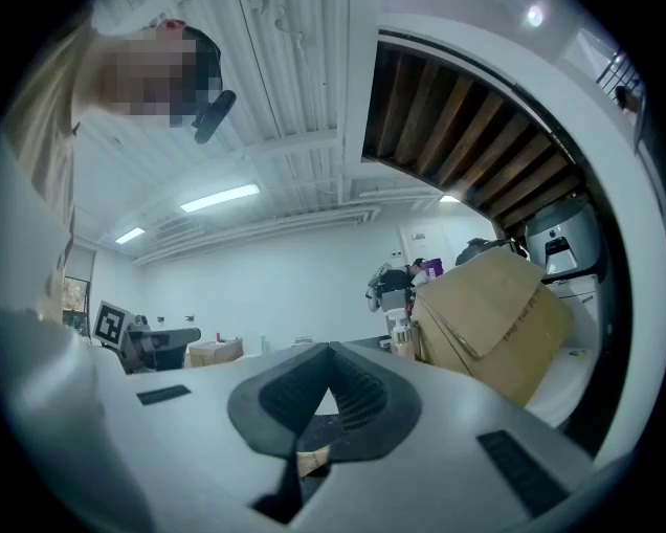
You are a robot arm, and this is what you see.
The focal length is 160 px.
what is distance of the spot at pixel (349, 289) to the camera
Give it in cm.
roughly 285 centimetres
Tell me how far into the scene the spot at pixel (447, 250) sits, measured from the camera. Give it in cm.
roughly 298 centimetres
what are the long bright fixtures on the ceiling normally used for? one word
Lighting
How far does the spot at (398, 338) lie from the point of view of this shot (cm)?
roughly 32 centimetres
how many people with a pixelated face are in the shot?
There is one person with a pixelated face.
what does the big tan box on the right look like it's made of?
Brown cardboard
